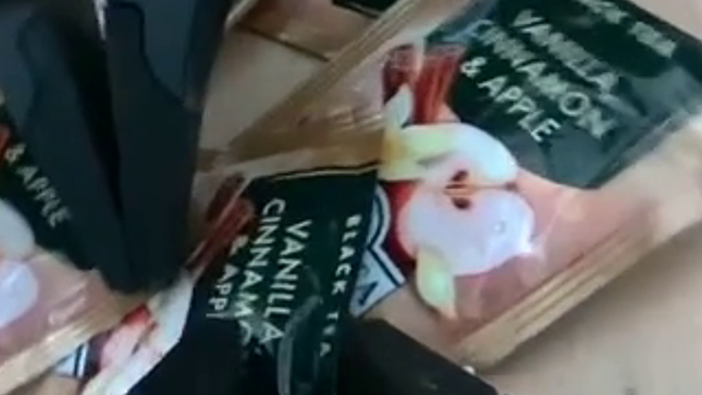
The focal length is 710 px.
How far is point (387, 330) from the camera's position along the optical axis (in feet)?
0.325

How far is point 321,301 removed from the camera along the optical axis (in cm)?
11.3

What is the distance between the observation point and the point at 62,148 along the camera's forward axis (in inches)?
4.27

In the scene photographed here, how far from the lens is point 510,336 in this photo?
108mm

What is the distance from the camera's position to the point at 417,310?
111 mm

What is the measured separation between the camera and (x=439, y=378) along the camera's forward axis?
83mm

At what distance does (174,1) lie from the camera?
0.343 ft

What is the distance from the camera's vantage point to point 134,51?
0.340ft

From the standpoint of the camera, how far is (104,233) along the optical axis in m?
0.112
